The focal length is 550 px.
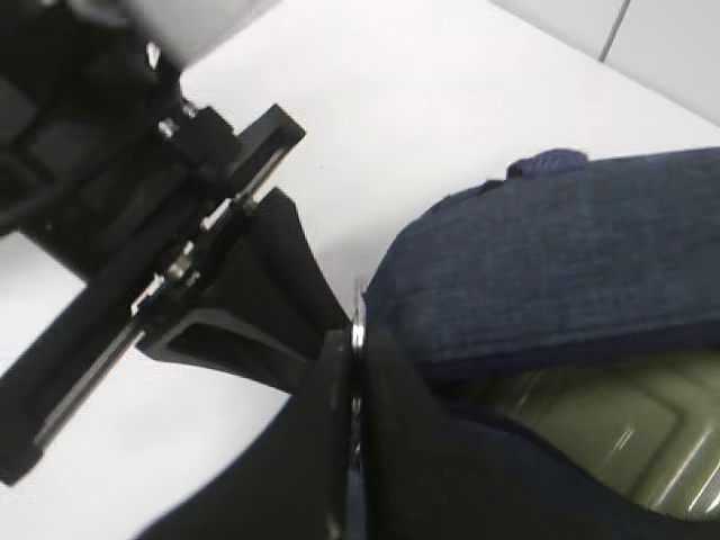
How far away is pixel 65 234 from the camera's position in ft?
0.55

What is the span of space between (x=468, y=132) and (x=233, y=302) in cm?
34.2

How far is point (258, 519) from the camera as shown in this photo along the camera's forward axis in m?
0.06

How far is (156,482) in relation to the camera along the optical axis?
302 mm

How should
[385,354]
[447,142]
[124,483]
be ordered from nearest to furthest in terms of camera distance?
[385,354] → [124,483] → [447,142]

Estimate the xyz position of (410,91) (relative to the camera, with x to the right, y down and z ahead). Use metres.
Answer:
(0.044, -0.146, 0.512)

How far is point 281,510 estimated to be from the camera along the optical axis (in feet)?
0.20

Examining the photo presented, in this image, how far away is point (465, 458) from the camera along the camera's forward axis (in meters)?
0.07

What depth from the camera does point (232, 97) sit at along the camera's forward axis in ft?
1.68

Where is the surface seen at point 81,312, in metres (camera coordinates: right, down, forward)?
(-0.078, 0.018, 0.155)

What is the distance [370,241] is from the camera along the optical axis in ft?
1.32

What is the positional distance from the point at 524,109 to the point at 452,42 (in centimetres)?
12.1

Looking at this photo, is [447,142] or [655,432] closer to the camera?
[655,432]

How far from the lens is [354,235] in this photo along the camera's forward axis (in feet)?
1.33

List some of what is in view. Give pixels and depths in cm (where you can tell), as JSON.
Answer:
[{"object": "lunch box", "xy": [608, 439], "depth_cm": 19.9}, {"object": "zip ring", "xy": [356, 326]}]

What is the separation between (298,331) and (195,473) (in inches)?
6.03

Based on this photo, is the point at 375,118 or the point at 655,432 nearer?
the point at 655,432

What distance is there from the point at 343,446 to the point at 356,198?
35.7cm
